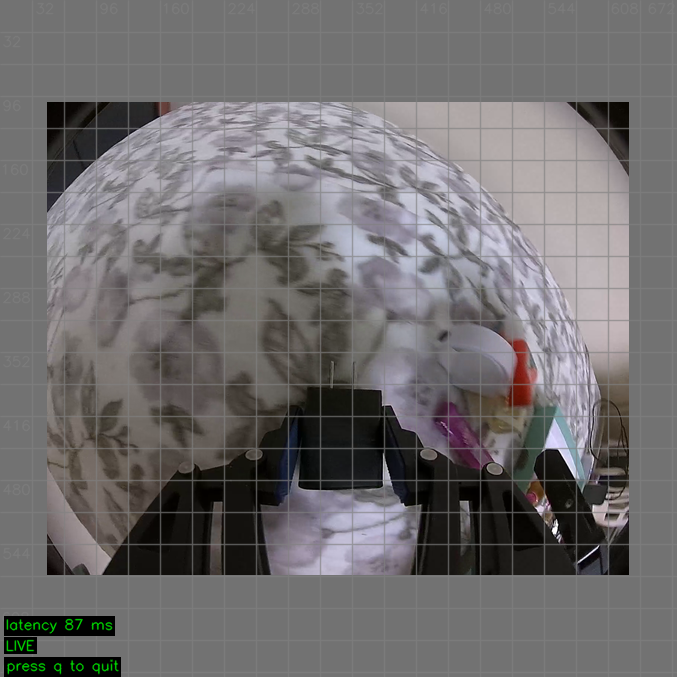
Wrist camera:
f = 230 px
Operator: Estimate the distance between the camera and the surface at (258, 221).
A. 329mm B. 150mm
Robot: B.
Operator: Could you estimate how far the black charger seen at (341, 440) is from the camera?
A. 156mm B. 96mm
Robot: B.
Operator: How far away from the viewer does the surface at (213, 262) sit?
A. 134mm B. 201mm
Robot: A.
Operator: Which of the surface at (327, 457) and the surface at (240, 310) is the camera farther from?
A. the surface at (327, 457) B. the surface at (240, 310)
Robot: B.
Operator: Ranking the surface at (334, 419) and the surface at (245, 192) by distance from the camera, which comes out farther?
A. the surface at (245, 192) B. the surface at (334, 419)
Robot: A.
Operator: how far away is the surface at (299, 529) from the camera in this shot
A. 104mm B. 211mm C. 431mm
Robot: A.
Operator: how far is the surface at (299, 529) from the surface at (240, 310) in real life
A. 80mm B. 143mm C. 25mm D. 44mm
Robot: B.
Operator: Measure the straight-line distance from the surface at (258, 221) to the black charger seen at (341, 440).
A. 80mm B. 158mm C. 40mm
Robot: B.
